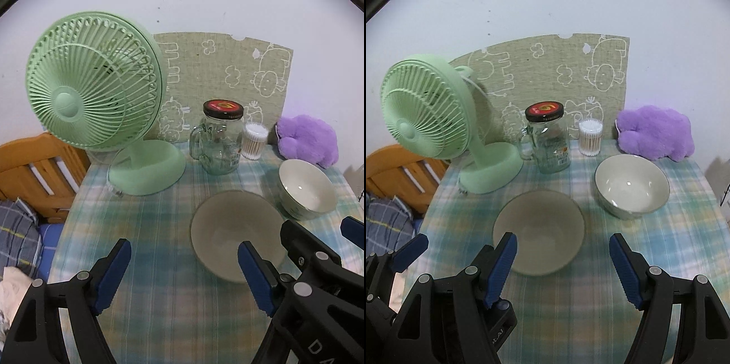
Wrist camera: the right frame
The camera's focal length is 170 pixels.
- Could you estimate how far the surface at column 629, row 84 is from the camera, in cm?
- Somewhere near 32.9 cm.
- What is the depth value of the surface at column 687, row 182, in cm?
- Estimated at 30.4 cm.
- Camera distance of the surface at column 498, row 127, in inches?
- 17.5 in from the camera.
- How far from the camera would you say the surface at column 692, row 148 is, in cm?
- 32.9 cm or so.
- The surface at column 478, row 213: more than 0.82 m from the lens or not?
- no
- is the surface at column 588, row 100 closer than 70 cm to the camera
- yes
